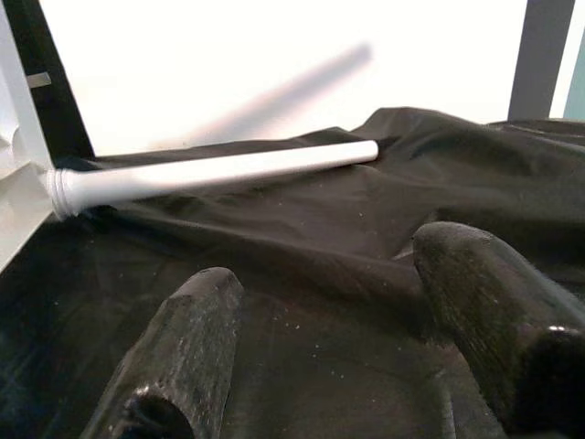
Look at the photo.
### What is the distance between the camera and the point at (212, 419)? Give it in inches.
roughly 2.7 inches

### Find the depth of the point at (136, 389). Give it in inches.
roughly 2.2 inches

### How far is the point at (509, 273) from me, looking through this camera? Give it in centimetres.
roughly 6.7 centimetres

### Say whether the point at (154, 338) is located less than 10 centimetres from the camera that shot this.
yes

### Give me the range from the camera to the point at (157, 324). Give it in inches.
roughly 2.7 inches

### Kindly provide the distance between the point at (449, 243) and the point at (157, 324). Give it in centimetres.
roughly 6.3 centimetres

